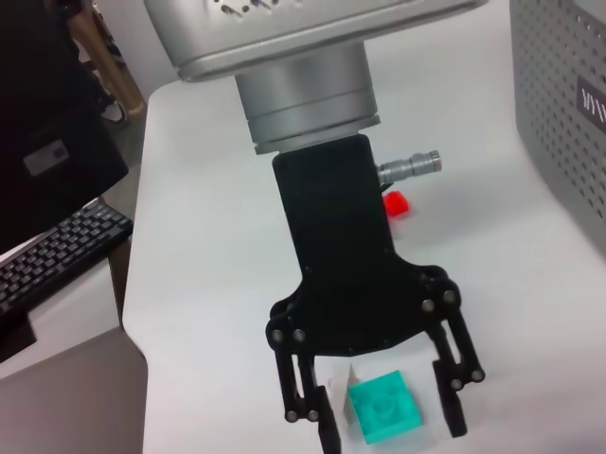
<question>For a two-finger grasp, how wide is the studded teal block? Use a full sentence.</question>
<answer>The real width of the studded teal block is roughly 0.031 meters.</answer>
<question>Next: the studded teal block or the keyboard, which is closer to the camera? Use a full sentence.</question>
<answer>Of the studded teal block and the keyboard, nearest the camera position is the studded teal block.</answer>
